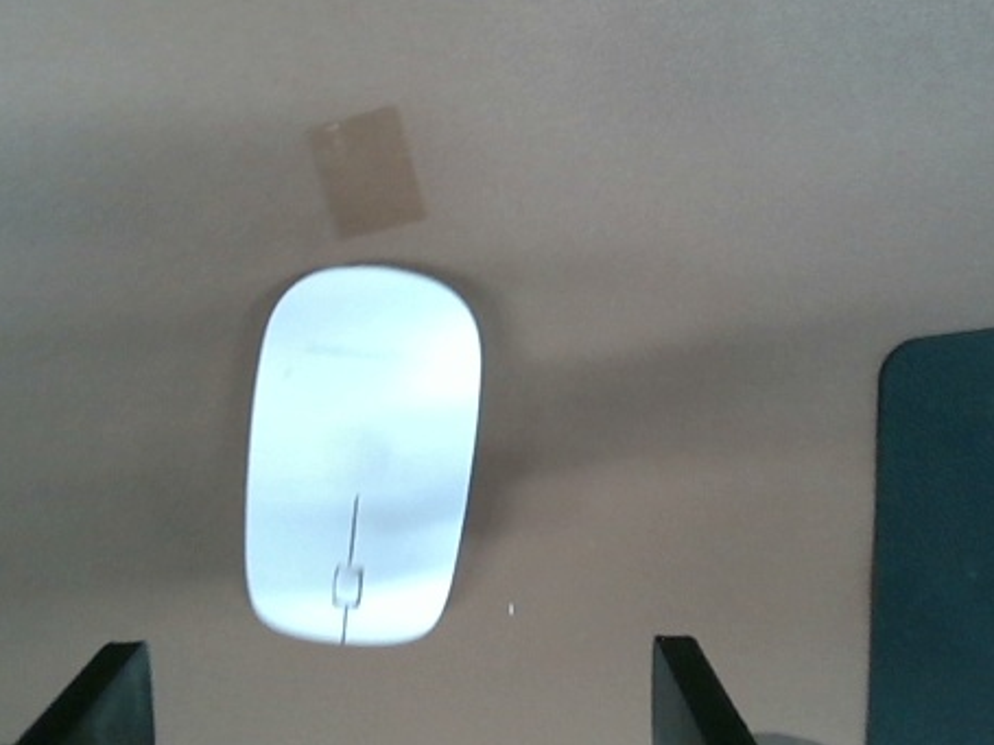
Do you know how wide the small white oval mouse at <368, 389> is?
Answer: About 59 mm.
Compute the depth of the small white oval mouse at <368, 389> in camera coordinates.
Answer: About 224 mm.
